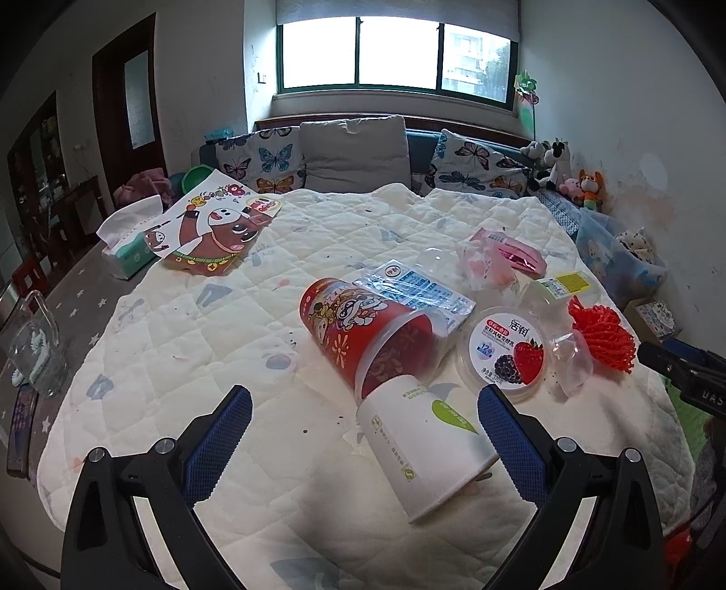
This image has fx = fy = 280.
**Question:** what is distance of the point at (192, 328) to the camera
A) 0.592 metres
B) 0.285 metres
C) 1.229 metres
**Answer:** B

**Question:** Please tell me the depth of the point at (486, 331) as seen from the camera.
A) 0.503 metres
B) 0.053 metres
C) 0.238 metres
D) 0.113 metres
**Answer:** C

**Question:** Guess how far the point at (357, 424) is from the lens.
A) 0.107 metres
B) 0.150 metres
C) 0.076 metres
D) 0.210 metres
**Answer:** D

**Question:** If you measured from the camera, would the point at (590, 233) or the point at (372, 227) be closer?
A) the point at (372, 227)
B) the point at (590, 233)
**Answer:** A

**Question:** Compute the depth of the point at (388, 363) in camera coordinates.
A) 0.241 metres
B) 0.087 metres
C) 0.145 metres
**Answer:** A

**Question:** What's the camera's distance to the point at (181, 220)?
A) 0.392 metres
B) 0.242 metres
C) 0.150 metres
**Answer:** A

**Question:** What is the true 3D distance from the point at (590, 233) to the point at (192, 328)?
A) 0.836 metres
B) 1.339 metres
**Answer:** B

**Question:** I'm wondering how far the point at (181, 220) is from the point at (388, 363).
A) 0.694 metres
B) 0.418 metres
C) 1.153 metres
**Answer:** B

